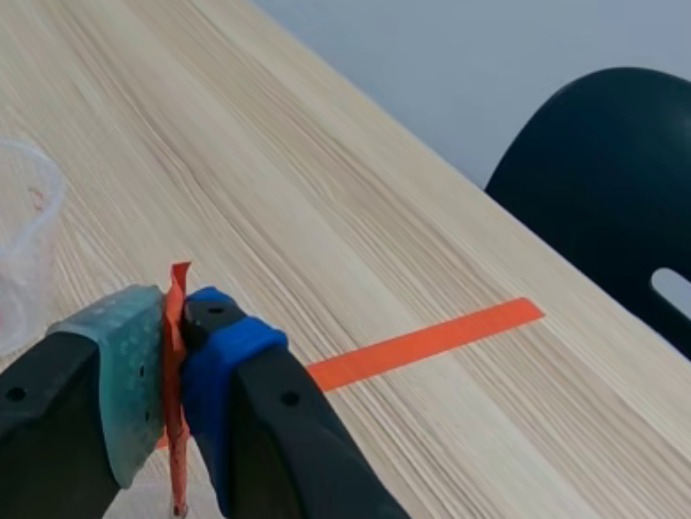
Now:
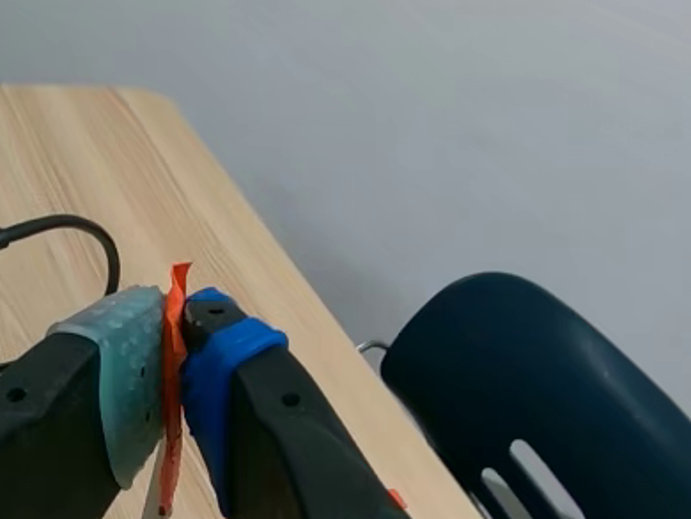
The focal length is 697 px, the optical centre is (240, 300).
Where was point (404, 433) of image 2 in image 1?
[528, 243]
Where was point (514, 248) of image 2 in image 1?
hidden
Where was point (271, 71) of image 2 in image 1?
out of view
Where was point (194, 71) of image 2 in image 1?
out of view
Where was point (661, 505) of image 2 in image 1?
out of view
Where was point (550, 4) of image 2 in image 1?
out of view
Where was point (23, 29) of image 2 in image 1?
out of view
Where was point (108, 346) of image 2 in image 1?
on the gripper
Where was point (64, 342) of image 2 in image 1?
on the gripper
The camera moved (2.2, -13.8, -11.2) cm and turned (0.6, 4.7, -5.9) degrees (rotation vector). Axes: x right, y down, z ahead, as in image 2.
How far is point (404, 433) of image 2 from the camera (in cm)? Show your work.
Match in image 1: (528, 243)
Lens distortion: small
Corrected for the turn = (528, 243) rotated by (-0.6, -4.7, 5.9) degrees = (467, 278)
Disparity in y = 278 - 433 = -155 px
Pixels from centre = 278 - 300 = -22 px
Depth = (focal length * move down - pixels from centre * move ahead) / disparity = (697 * (-13.8) - (-22) * (-11.2)) / (-155) = (-9618.6 - 246.4) / (-155) = -9865 / (-155) = 63.6 cm
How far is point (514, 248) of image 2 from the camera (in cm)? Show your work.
Match in image 1: hidden, so can't triangulate
Estimated depth: about 108.7 cm
